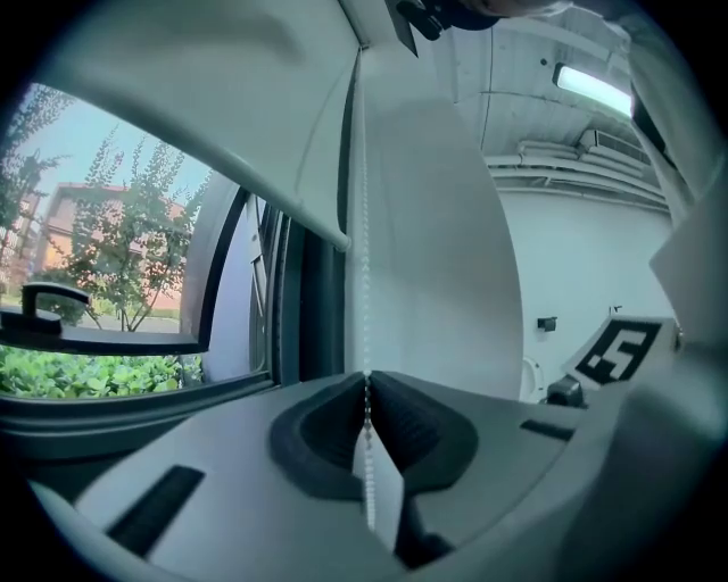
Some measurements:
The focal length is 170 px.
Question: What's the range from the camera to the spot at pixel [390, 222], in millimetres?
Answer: 236 mm

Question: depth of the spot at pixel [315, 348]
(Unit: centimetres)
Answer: 20.8 cm

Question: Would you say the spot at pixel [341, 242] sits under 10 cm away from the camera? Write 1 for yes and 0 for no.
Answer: 0

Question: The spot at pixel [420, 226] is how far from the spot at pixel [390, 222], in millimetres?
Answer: 43 mm

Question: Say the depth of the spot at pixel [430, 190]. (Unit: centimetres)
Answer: 22.1 cm

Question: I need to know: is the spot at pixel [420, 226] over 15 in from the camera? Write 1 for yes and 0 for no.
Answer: 0

